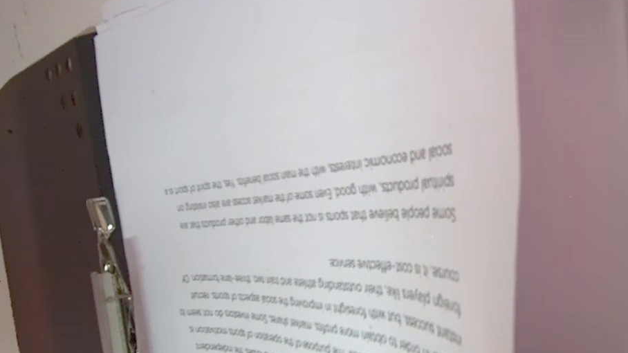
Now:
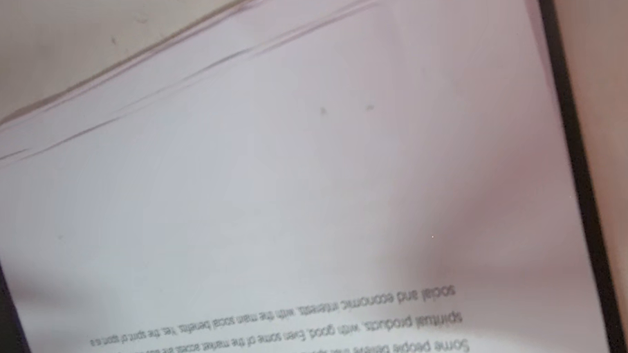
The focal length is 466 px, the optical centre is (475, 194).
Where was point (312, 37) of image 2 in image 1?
out of view
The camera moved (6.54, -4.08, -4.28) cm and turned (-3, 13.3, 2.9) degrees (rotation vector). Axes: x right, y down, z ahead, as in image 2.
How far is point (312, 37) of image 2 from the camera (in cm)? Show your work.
Same point in image 1: out of view, so can't triangulate
Depth ~ 11.5 cm
